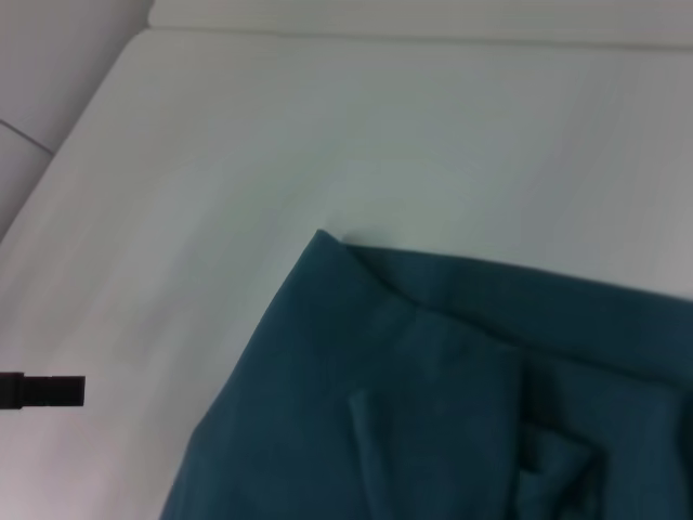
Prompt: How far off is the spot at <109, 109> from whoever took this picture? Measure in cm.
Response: Approximately 68.7 cm.

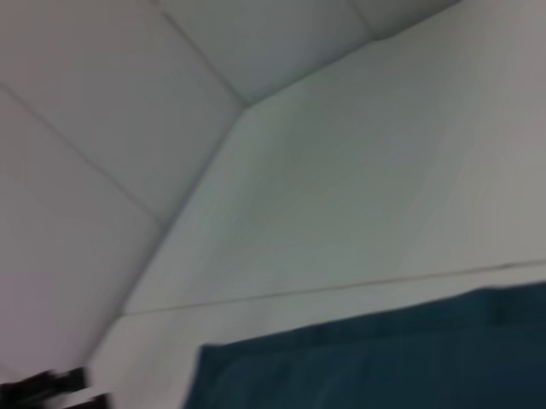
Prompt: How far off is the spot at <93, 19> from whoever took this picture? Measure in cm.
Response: Approximately 98.9 cm.

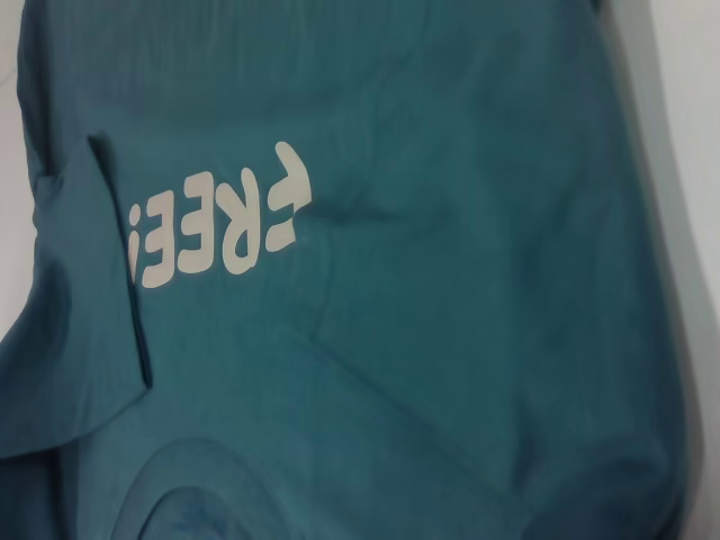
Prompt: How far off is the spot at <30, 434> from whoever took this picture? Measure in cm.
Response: Approximately 45.6 cm.

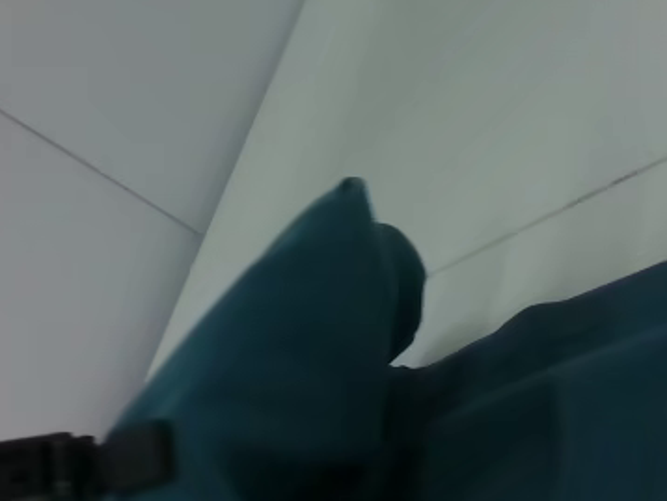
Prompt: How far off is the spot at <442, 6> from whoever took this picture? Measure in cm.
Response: Approximately 87.4 cm.

